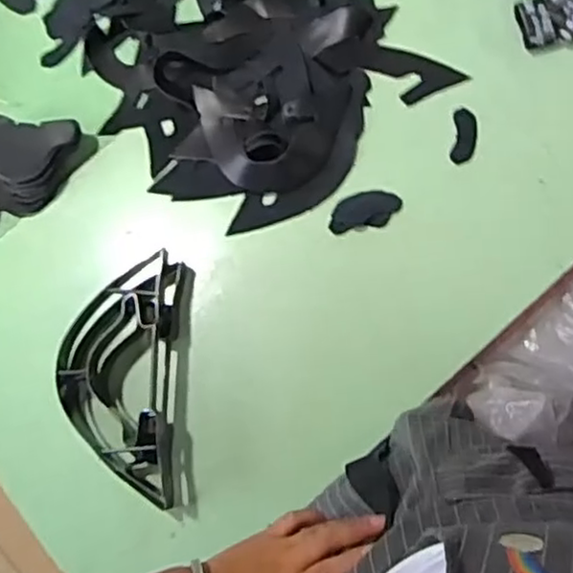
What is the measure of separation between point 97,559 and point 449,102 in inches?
27.43

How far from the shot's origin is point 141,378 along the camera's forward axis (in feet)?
2.725

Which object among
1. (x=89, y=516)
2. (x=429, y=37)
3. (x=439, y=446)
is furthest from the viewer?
(x=429, y=37)

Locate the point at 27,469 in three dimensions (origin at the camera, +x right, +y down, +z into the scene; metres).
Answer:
(-0.310, 0.220, 0.830)

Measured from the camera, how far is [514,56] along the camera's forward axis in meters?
0.865

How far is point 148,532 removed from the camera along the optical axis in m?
0.777

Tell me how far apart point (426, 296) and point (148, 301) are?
1.082ft

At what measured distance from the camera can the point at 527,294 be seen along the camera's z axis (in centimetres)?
80.1

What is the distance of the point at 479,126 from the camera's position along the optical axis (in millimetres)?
857

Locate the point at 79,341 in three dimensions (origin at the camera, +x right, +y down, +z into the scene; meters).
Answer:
(-0.246, 0.065, 0.820)

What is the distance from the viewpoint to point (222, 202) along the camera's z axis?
2.870ft

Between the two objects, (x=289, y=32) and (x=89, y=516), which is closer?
(x=89, y=516)

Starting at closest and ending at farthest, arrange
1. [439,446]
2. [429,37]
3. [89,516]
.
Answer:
[439,446], [89,516], [429,37]

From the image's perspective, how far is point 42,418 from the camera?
0.842 m

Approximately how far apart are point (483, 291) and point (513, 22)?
351mm

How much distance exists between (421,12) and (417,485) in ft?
2.095

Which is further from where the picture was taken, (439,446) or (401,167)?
(401,167)

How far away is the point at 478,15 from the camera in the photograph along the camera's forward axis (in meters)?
0.882

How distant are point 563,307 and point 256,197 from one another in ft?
1.330

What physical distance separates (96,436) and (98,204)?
0.298 meters

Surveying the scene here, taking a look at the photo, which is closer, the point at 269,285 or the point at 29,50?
the point at 269,285

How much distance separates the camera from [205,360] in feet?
2.720

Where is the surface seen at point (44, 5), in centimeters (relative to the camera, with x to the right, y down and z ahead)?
(-34.2, -39.8, 98.3)
